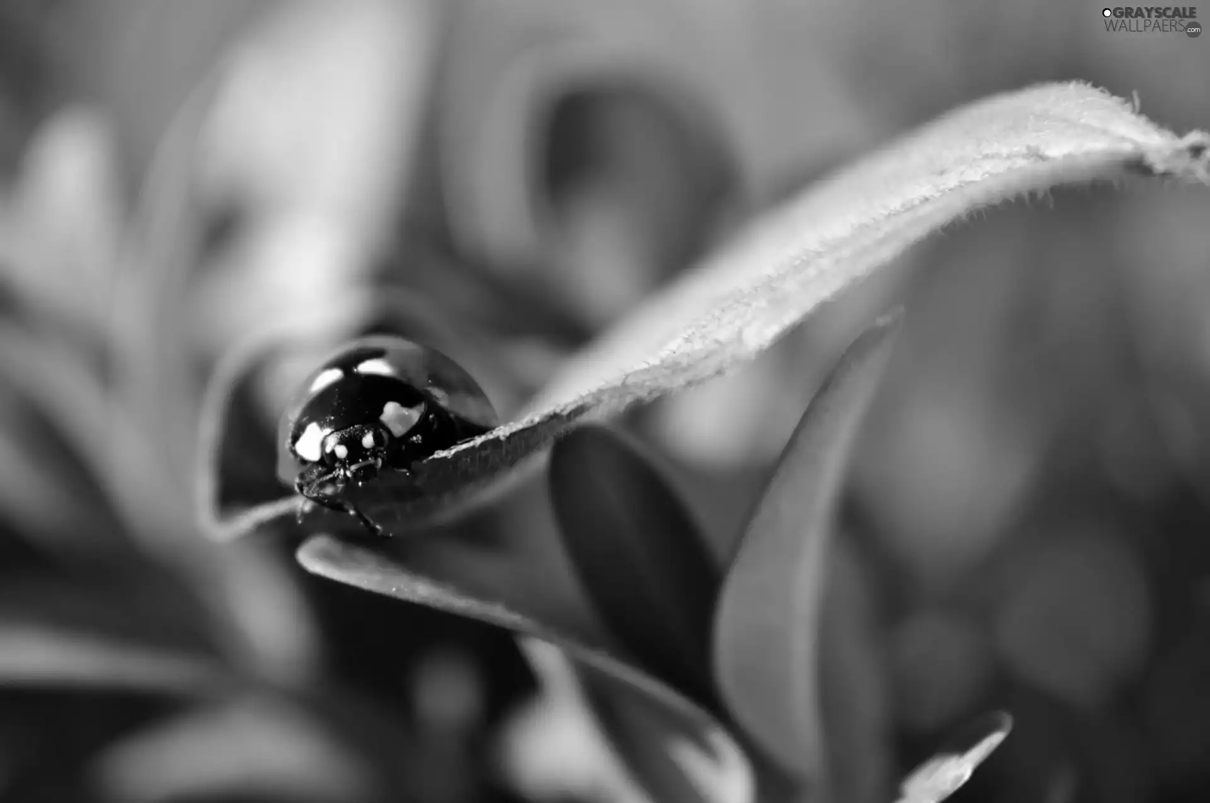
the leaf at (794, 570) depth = 4.8 cm
